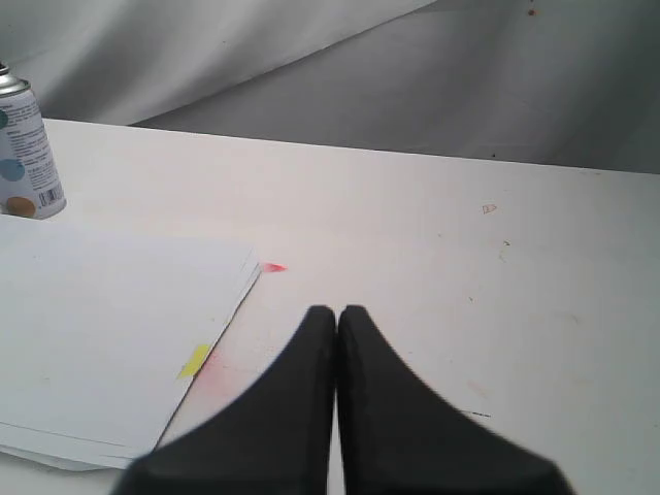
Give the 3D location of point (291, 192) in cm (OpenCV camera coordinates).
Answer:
(-4.3, -4.0, 58.1)

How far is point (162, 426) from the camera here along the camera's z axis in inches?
12.36

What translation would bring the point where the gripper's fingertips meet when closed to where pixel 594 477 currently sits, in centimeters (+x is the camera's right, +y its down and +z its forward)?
(14.8, 10.8, 16.9)

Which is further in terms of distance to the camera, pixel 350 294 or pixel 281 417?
pixel 350 294

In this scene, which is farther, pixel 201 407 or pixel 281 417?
pixel 201 407

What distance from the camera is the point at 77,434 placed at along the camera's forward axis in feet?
1.012

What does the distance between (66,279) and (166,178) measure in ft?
0.665

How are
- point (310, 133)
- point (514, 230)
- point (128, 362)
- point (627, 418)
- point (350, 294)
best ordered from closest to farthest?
point (627, 418), point (128, 362), point (350, 294), point (514, 230), point (310, 133)

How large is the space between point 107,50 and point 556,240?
0.880 meters

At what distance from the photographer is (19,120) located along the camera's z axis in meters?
0.472

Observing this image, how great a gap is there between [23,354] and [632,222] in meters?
0.565

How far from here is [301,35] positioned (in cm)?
90.6

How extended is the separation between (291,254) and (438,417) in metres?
0.407

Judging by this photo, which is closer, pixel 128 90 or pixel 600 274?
pixel 600 274

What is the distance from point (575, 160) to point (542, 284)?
1.831ft

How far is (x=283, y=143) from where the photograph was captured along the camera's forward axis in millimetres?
708

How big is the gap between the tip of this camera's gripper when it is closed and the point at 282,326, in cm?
27.7

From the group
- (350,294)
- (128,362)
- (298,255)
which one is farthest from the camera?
(298,255)

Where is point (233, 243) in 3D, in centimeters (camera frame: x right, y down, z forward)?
(-9.2, 1.6, 48.8)

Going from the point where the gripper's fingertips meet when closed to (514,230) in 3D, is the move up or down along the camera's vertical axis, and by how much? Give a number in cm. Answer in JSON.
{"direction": "up", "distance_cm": 3.0}

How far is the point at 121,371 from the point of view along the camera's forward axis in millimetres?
351

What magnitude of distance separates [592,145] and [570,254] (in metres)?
0.497

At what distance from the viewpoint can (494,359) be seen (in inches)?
14.37

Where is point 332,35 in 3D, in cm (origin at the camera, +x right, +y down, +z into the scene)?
(0.6, -33.6, 89.5)

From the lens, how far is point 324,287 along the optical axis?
1.421 feet

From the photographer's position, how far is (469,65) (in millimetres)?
870

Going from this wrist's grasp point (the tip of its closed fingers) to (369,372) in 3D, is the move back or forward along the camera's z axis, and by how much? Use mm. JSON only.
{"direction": "back", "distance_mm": 35}
